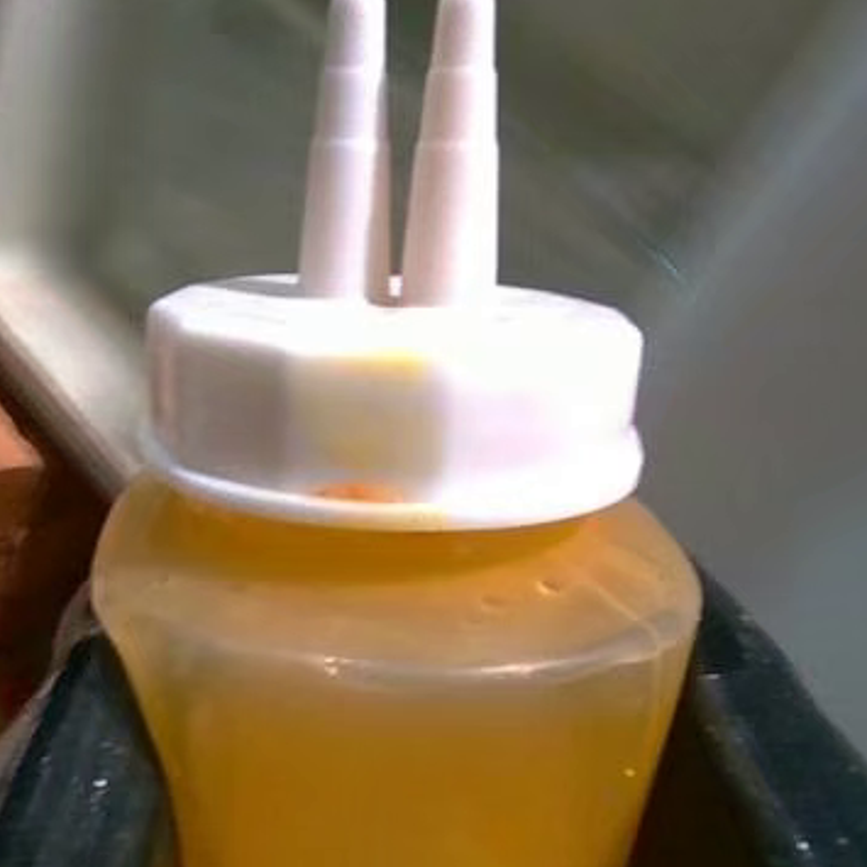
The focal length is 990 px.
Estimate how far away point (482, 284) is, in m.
0.067
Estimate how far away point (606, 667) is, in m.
0.062
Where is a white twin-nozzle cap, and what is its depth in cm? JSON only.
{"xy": [333, 394], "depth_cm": 5.8}
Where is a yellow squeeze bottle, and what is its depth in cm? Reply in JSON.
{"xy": [399, 614], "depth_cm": 6.1}
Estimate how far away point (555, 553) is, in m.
0.067
